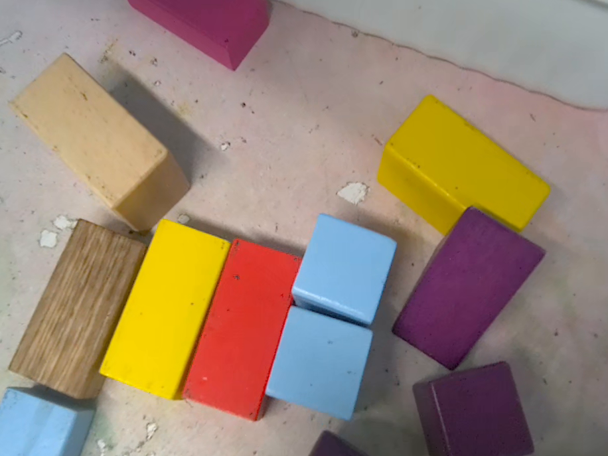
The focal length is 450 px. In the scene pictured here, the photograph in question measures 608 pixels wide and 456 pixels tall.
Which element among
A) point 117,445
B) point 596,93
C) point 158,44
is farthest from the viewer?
point 158,44

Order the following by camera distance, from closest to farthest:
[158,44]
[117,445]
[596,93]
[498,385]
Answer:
[498,385]
[117,445]
[596,93]
[158,44]

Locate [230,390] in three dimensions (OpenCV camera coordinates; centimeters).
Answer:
(-2.6, 5.6, 15.7)

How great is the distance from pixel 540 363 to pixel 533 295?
2.6 centimetres

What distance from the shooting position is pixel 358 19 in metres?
0.210

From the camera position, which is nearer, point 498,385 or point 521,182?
point 498,385

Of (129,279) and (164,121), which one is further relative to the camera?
(164,121)

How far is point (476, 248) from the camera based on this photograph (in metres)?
0.156

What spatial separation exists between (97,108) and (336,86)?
10.2 centimetres

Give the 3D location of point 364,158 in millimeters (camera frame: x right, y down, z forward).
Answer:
(27, -27, 203)

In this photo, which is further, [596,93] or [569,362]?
[596,93]

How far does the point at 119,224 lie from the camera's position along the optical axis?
0.195m

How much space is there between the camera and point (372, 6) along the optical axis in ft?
0.652

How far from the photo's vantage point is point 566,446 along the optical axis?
6.36 inches

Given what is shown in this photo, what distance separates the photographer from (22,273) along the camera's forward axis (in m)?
0.189

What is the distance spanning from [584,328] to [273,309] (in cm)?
12.6

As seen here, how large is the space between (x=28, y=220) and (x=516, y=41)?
0.695ft

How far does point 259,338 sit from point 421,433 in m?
0.072

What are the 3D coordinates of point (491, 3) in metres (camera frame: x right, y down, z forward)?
(0.069, -0.075, 0.174)

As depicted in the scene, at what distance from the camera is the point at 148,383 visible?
15.9 centimetres

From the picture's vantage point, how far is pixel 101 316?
16.8 centimetres

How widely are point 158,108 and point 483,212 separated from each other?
0.481 ft

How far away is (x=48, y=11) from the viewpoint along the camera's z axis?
0.758 ft
